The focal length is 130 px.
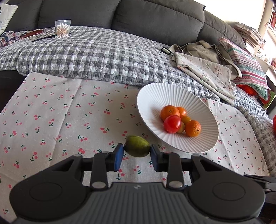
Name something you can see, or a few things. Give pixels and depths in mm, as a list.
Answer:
- ribbed white bowl (156,96): 325 mm
- grey sofa (139,17): 656 mm
- green fruit (137,146): 142 mm
- cherry-print cloth (69,120): 236 mm
- checked quilt (95,52): 349 mm
- red tomato (172,124): 244 mm

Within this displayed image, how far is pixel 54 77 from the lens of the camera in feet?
1.021

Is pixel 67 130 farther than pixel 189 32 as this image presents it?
No

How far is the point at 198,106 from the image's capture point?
340 millimetres

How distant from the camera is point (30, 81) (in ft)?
0.891

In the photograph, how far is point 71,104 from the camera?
0.269 m

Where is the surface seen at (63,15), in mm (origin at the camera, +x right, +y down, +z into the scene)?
(-480, -640, 570)

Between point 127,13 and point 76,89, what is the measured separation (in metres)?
0.659

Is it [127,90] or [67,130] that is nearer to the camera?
[67,130]

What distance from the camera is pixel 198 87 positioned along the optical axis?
42.4cm

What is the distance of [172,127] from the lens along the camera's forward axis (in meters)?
0.244

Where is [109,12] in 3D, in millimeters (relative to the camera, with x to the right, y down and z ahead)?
(-181, -635, 637)

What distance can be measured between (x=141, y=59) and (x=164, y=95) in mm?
145

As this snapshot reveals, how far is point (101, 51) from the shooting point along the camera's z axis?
0.359 m

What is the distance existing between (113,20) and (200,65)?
605mm

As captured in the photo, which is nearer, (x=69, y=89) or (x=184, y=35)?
(x=69, y=89)

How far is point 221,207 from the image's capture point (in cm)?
3.7

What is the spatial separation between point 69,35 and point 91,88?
342mm
